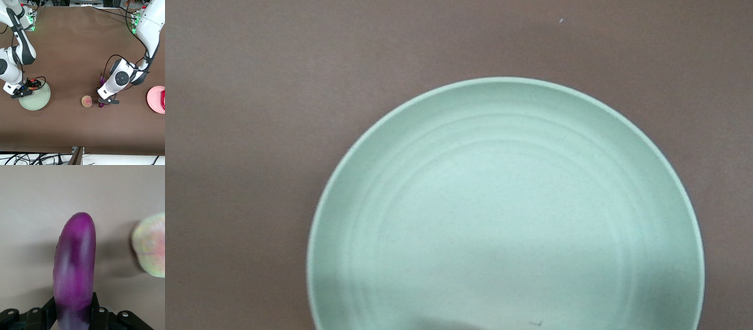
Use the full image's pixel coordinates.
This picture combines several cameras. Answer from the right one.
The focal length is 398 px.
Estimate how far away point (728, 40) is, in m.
0.231
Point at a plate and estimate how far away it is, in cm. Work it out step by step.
Position in the image: (503, 226)
Edge pixels: (308, 279), (698, 225)
Size in the image = sqrt((698 - 308)^2 + (279 - 225)^2) = 394 px
Physical size ≈ 22.4 cm
Depth = focal length * physical size / size in the image = 398 * 22.4 / 394 = 22.6 cm
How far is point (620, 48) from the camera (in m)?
0.236
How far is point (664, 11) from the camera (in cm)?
23.2
